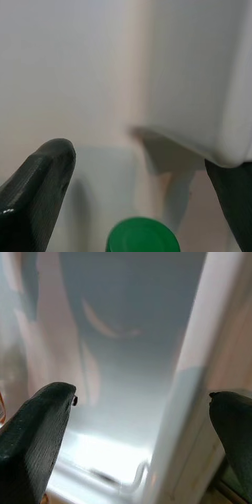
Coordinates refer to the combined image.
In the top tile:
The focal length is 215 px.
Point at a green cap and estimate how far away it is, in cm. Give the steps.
Location: (142, 235)
Opposite edges: (109, 234), (173, 234)
Span in pixels = 173 − 109 = 64 px
Physical span ≈ 2.7 cm
Depth = focal length × physical span / span in pixels = 215 × 2.7 / 64 = 9.1 cm
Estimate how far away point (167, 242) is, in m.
0.087
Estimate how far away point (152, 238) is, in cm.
8.7
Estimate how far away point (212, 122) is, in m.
0.066
